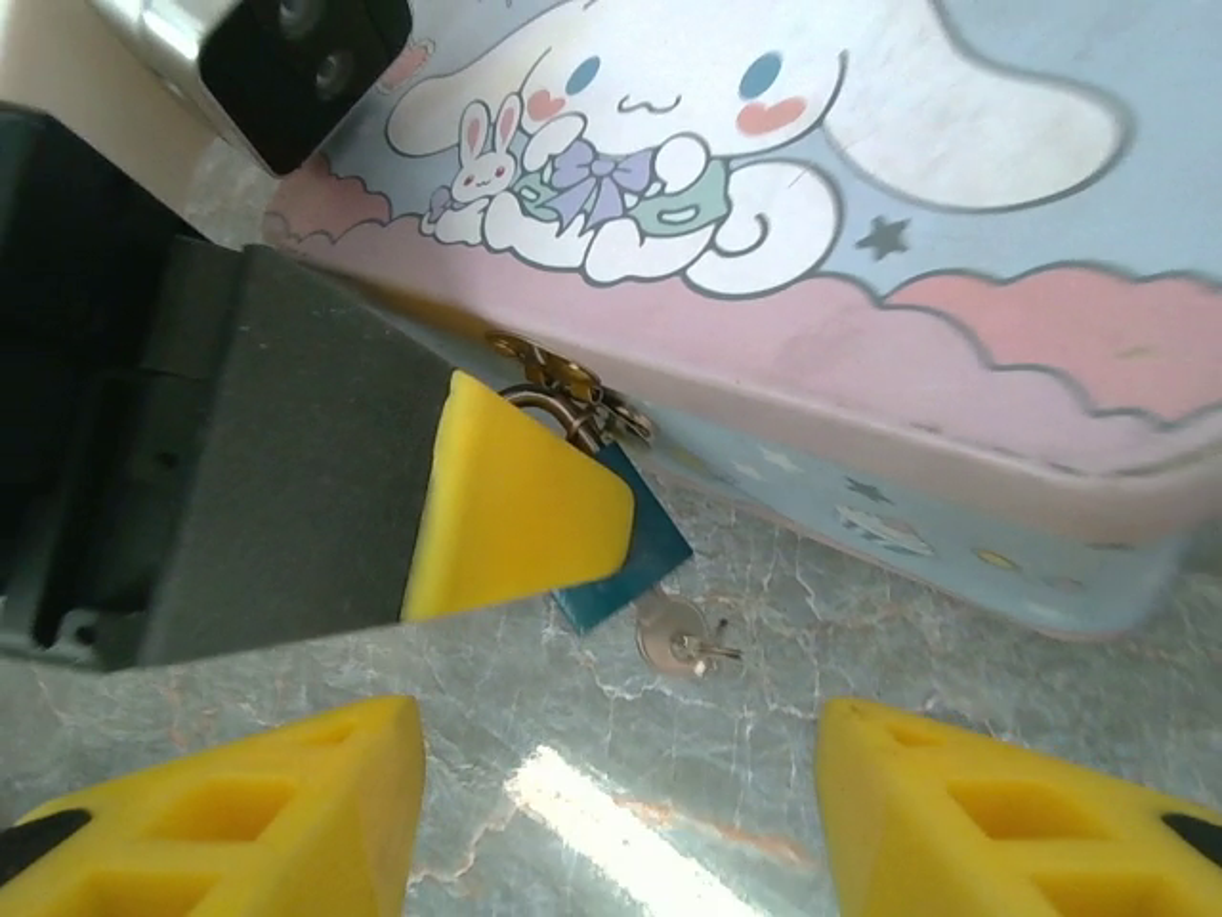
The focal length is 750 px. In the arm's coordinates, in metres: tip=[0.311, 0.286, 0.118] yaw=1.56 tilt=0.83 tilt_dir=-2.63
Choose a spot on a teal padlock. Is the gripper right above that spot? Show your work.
Teal padlock: pixel (634, 562)
Spot straight below the gripper: (822, 687)
Error right in the image ≈ -0.012 m
Error up in the image ≈ 0.025 m
Image right, in the arm's axes = (cos(yaw), sin(yaw)) = (cos(1.56), sin(1.56)) = (0.011, 1.000)
Image up, in the arm's axes = (-sin(yaw), cos(yaw)) = (-1.000, 0.011)
Move = error right × image right + error up × image up = -0.012 × (0.011, 1.000) + 0.025 × (-1.000, 0.011) = (-0.025, -0.012) m
Goal = tip + move = (0.311, 0.286) + (-0.025, -0.012) = (0.286, 0.274) m
Length of the move = √((-0.025)² + (-0.012)²) = 0.028 m
Lined up (within 0.02 m)? 0.028 ≥ 0.02, so no
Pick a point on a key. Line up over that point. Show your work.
Key: pixel (684, 642)
Spot straight below the gripper: (822, 687)
Error right in the image ≈ -0.036 m
Error up in the image ≈ 0.011 m
Image right, in the arm's axes = (cos(yaw), sin(yaw)) = (cos(1.56), sin(1.56)) = (0.011, 1.000)
Image up, in the arm's axes = (-sin(yaw), cos(yaw)) = (-1.000, 0.011)
Move = error right × image right + error up × image up = -0.036 × (0.011, 1.000) + 0.011 × (-1.000, 0.011) = (-0.011, -0.036) m
Goal = tip + move = (0.311, 0.286) + (-0.011, -0.036) = (0.300, 0.250) m
Length of the move = √((-0.011)² + (-0.036)²) = 0.038 m
Lined up before moving (within 0.02 m)? 0.038 ≥ 0.02, so no
